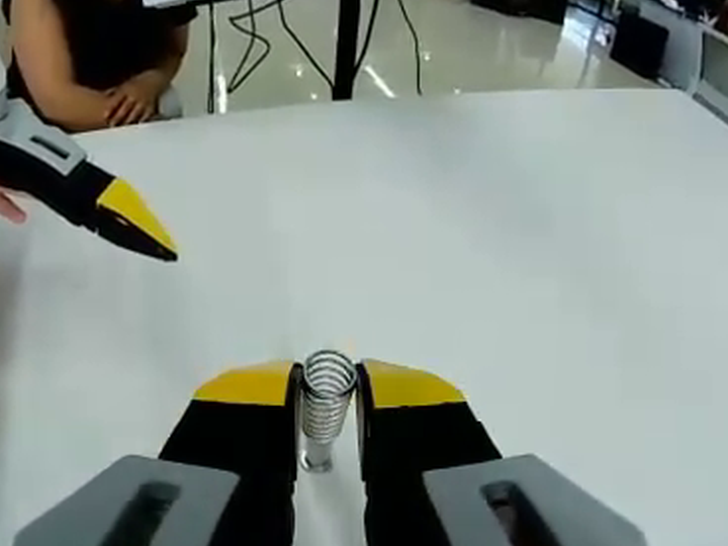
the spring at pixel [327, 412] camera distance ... 5.0 inches
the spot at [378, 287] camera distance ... 11.1 inches
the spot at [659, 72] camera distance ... 112.0 inches
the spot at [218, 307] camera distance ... 9.9 inches
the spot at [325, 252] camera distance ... 11.7 inches
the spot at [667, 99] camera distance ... 29.3 inches
